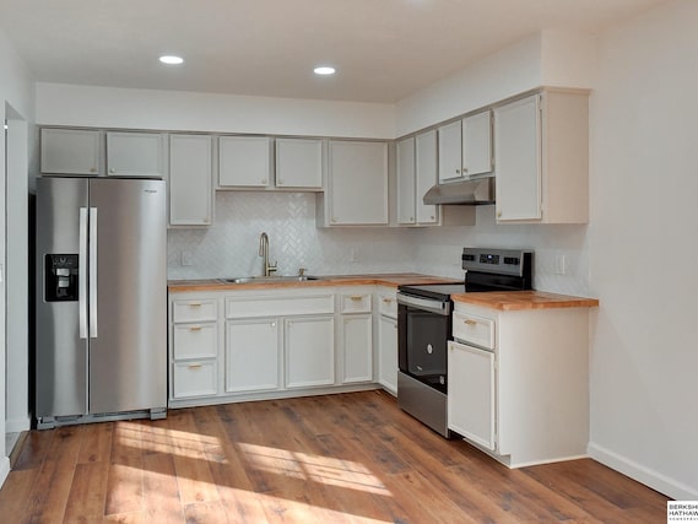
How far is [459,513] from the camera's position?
2.95m

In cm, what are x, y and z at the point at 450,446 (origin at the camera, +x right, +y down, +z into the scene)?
(60, 109, 390)

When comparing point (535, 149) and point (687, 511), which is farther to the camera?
point (535, 149)

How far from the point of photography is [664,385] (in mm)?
3187

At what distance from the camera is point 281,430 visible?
14.1 ft

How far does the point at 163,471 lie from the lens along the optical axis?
3547 millimetres

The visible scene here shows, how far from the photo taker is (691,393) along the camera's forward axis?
3.02m

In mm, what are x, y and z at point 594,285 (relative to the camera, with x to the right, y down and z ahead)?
(1365, 130, 3655)

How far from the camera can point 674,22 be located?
122 inches

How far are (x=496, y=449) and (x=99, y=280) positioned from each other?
108 inches

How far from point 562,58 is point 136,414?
3587 millimetres

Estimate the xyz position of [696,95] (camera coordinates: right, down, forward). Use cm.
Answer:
(158, -76, 299)

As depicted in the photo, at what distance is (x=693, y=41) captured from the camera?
118 inches

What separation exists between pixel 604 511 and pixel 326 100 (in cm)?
370

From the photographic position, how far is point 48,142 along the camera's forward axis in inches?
191

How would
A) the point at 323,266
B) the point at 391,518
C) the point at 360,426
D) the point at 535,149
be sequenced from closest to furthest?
1. the point at 391,518
2. the point at 535,149
3. the point at 360,426
4. the point at 323,266

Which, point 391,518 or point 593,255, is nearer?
point 391,518

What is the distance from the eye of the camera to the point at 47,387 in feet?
14.4

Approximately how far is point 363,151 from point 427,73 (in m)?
1.18

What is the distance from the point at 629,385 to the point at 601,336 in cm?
31

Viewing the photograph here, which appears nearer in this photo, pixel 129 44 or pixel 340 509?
pixel 340 509

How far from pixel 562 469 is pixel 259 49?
9.61 ft

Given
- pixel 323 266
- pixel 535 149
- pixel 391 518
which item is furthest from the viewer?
pixel 323 266
